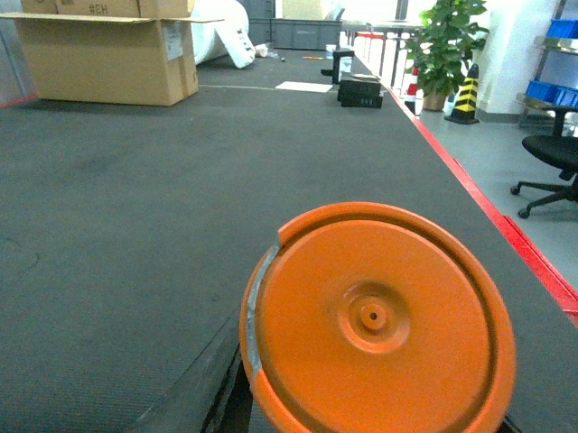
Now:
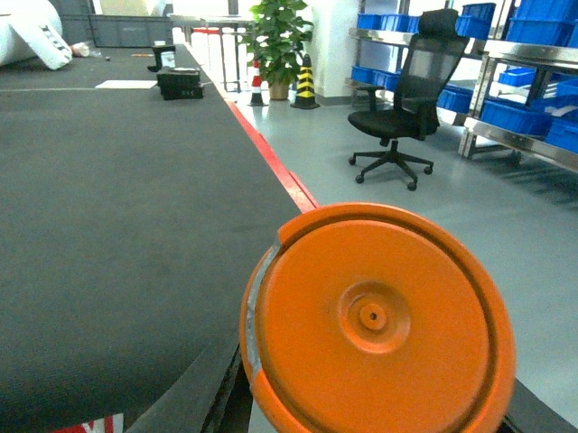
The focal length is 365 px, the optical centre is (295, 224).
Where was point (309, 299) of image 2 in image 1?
moved
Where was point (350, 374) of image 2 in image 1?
moved
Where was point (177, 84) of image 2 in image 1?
[358, 91]
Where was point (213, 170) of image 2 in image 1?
[406, 196]
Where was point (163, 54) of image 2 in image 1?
[341, 59]
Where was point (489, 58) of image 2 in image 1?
out of view
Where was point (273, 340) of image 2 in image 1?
moved
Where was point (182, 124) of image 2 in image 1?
[364, 136]
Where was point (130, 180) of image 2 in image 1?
[320, 194]
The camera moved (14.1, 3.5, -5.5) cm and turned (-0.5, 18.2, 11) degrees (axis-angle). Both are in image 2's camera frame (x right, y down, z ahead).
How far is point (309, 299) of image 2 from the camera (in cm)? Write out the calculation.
Same point in image 1: it moved, so can't triangulate
Depth by eye: about 6.8 cm
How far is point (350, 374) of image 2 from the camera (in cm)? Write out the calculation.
Same point in image 1: it moved, so can't triangulate
Depth by eye: about 6.5 cm
